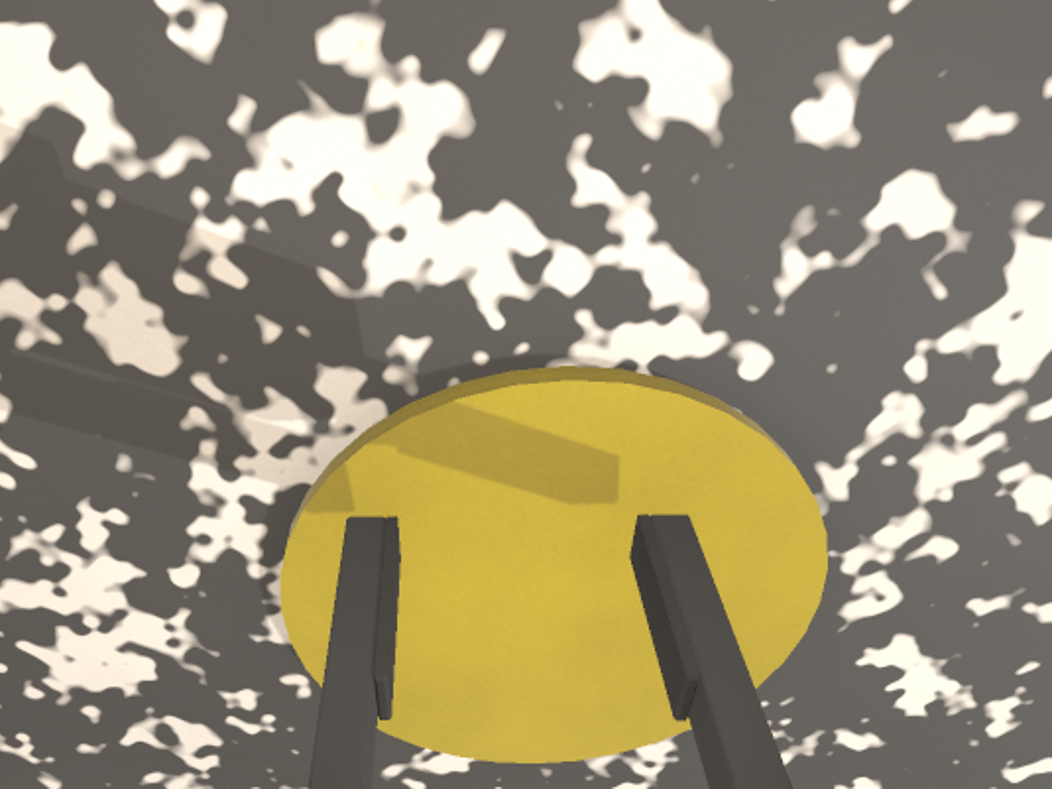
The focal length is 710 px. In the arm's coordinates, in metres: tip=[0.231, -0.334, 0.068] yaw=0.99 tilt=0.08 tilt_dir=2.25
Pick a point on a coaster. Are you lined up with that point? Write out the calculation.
Coaster: at (551, 555)
Spot straight below the gripper: (510, 502)
Offset right in the picture ≈ 0.008 m
Offset up in the picture ≈ -0.012 m
Picture right, in the arm's axes = (cos(yaw), sin(yaw)) = (cos(0.99), sin(0.99)) = (0.549, 0.836)
Picture up, in the arm's axes = (-sin(yaw), cos(yaw)) = (-0.836, 0.549)
Move = offset right * picture right + offset up * picture up = 0.008 * (0.549, 0.836) + (-0.012) * (-0.836, 0.549) = (0.014, 0.000) m
New position = tip + move = (0.231, -0.334) + (0.014, 0.000) = (0.245, -0.334) m
Length of the move = sqrt(0.014^2 + 0.000^2) = 0.014 m
Lined up (within 0.02 m)? 0.014 < 0.02, so yes
